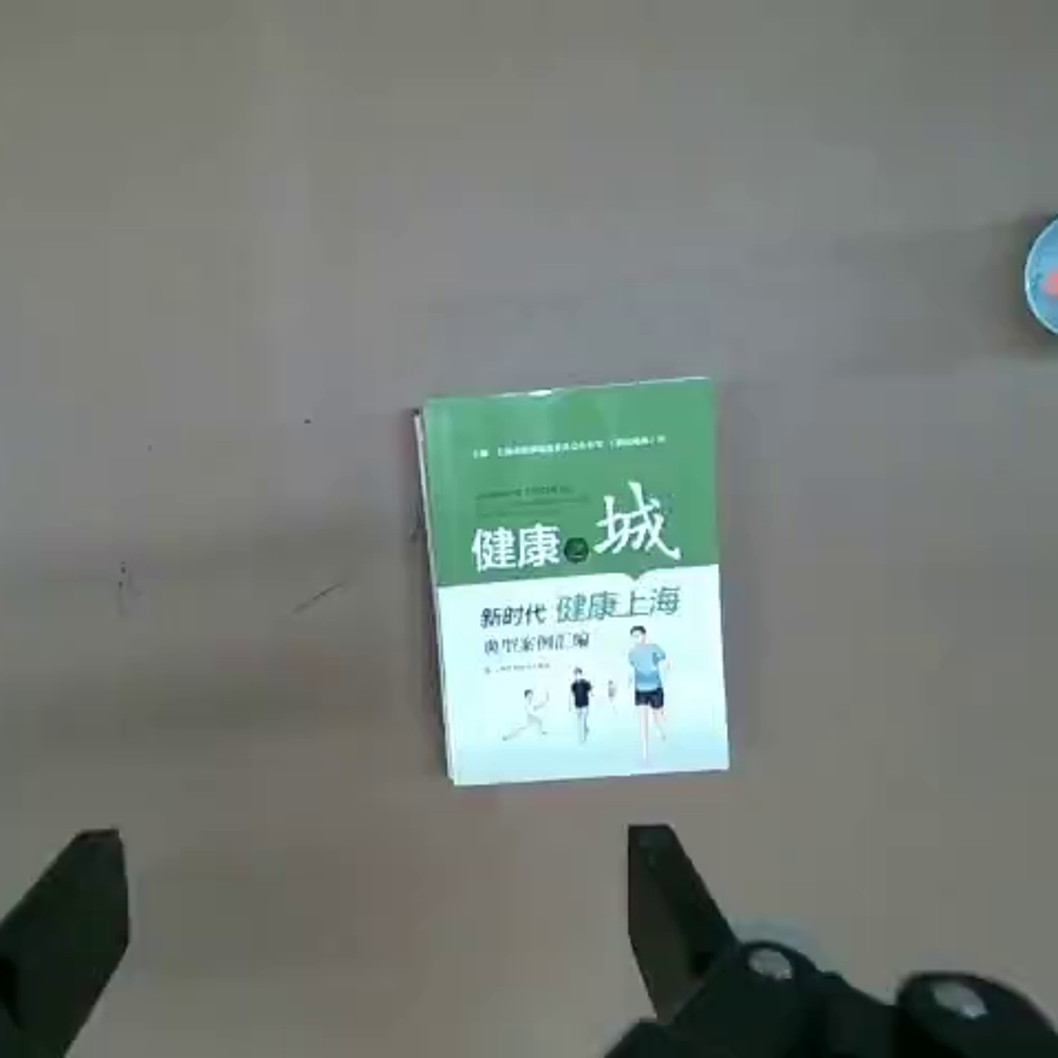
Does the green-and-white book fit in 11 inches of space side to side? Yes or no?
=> yes
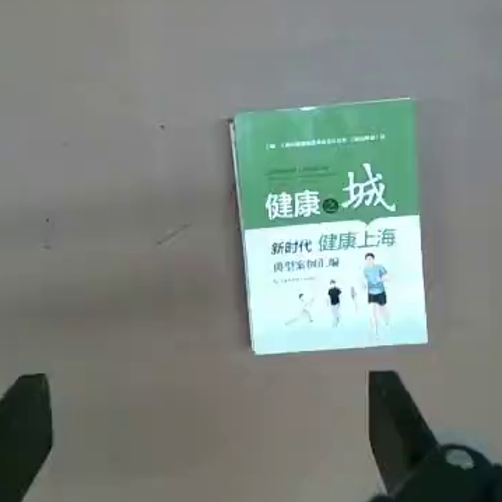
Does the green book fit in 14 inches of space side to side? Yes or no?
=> yes
